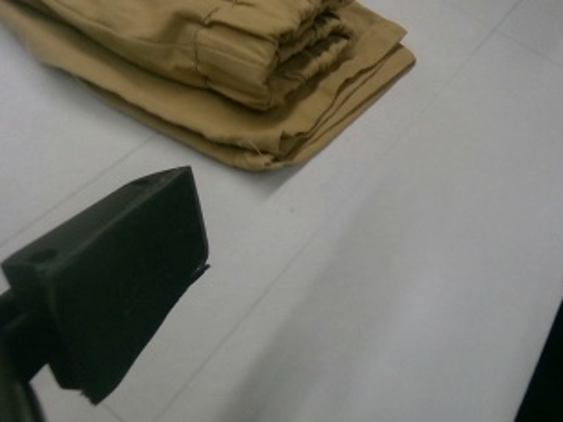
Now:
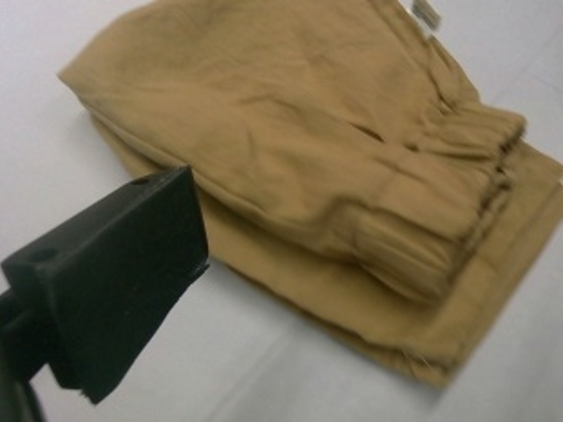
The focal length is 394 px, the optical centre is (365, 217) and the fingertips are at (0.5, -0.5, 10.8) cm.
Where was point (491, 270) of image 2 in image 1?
[329, 98]
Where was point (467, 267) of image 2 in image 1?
[308, 96]
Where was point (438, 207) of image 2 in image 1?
[261, 17]
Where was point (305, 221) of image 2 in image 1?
[151, 37]
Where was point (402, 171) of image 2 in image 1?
[239, 2]
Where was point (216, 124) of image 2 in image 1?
out of view
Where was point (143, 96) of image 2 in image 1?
out of view
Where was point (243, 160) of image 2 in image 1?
out of view
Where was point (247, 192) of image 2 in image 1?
[100, 17]
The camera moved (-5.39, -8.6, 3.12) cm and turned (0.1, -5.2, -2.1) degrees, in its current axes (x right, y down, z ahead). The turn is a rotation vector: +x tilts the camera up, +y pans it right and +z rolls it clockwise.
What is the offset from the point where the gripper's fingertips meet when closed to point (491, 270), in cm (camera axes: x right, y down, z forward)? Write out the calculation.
Same point in image 1: (329, 98)
Lens distortion: small
Without the rotation = (329, 98) rotated by (-0.1, 5.2, 2.1) degrees = (369, 99)
Shift in y = 99 − 270 = -171 px
Pixels from centre = 99 − 217 = -118 px
Depth = (focal length × move down − pixels from centre × move ahead) / shift = (394 × (-8.6) − (-118) × 3.12) / (-171) = (-3388.4 − (-368.16)) / (-171) = -3020.24 / (-171) = 17.7 cm
Right of the camera = (x − centre x) × depth / focal length = (491 − 365) × 17.7 / 394 = 5.7 cm
Down from the camera = (y − centre y) × depth / focal length = (270 − 217) × 17.7 / 394 = 2.4 cm
From the fingertips = (right, down, depth) − fingertips = (5.7, 2.4, 17.7) − (0.5, -0.5, 10.8) = (5.2, 2.9, 6.9) cm
Between the fingers? no
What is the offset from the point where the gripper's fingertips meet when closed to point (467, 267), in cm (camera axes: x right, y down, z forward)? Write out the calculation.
Same point in image 1: (308, 96)
Lens distortion: small
Without the rotation = (308, 96) rotated by (-0.1, 5.2, 2.1) degrees = (349, 96)
Shift in y = 96 − 267 = -171 px
Pixels from centre = 96 − 217 = -121 px
Depth = (focal length × move down − pixels from centre × move ahead) / shift = (394 × (-8.6) − (-121) × 3.12) / (-171) = (-3388.4 − (-377.52)) / (-171) = -3010.88 / (-171) = 17.6 cm
Right of the camera = (x − centre x) × depth / focal length = (467 − 365) × 17.6 / 394 = 4.6 cm
Down from the camera = (y − centre y) × depth / focal length = (267 − 217) × 17.6 / 394 = 2.2 cm
From the fingertips = (right, down, depth) − fingertips = (4.6, 2.2, 17.6) − (0.5, -0.5, 10.8) = (4.1, 2.7, 6.8) cm
Between the fingers? no
